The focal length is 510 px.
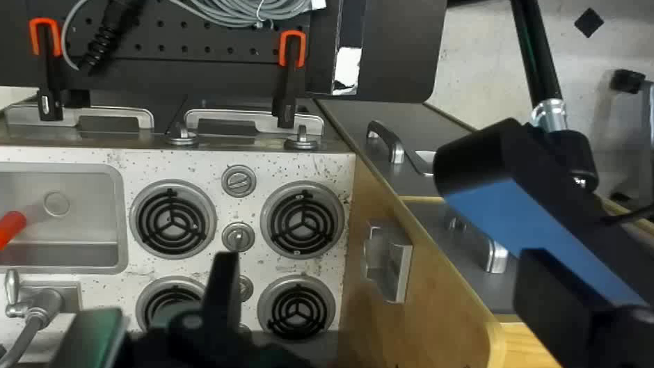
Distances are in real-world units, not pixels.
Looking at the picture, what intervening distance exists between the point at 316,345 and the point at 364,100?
0.454 m

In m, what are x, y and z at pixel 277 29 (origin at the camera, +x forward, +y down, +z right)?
(0.566, -0.169, -0.054)

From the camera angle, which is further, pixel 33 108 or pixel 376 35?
pixel 33 108

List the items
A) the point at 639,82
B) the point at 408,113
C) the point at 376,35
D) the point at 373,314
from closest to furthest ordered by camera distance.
the point at 376,35, the point at 373,314, the point at 408,113, the point at 639,82

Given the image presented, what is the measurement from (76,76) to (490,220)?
499 mm

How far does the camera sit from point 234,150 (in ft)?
2.463

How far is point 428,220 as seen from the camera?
541 mm

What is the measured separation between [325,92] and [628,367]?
0.526 m

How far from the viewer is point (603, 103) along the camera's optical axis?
1408mm

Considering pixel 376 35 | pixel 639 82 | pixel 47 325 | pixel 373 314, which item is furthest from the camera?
pixel 639 82

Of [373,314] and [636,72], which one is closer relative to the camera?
[373,314]

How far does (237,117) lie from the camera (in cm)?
85.6

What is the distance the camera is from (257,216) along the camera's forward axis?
2.559ft

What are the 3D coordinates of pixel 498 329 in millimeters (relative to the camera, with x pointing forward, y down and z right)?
(370, 104, 122)

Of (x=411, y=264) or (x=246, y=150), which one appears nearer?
(x=411, y=264)

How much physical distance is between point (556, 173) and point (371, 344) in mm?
496

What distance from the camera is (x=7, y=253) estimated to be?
30.91 inches

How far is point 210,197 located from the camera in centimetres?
76.2

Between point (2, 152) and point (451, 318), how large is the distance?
0.651 meters

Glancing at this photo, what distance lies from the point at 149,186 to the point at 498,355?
55.3 cm

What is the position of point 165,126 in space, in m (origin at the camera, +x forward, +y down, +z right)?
(0.842, -0.096, -0.269)

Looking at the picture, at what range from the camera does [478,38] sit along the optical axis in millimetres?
1285

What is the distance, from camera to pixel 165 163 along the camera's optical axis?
73.9 cm
